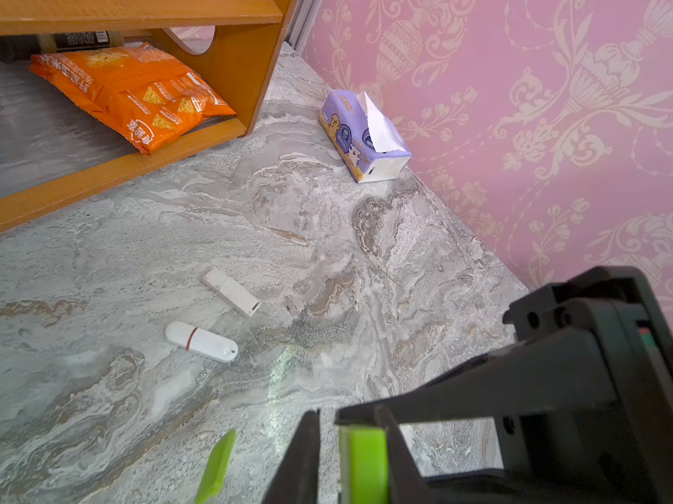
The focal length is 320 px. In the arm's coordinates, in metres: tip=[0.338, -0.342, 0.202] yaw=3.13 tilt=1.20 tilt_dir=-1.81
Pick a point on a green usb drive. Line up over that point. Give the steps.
Green usb drive: pixel (362, 474)
Spot straight below the gripper: (222, 472)
Error right in the image ≈ -0.009 m, after correcting for the viewing angle (in raw pixels, the point is right of the landing spot)
Error up in the image ≈ -0.013 m
Image right, in the arm's axes = (cos(yaw), sin(yaw)) = (cos(3.13), sin(3.13)) = (-1.000, 0.012)
Image up, in the arm's axes = (-sin(yaw), cos(yaw)) = (-0.012, -1.000)
Move = error right * image right + error up * image up = -0.009 * (-1.000, 0.012) + (-0.013) * (-0.012, -1.000) = (0.009, 0.013) m
Goal = tip + move = (0.338, -0.342) + (0.009, 0.013) = (0.347, -0.329) m
Distance to move = sqrt(0.009^2 + 0.013^2) = 0.016 m
Lined up before the move (within 0.02 m)? 0.016 < 0.02, so yes
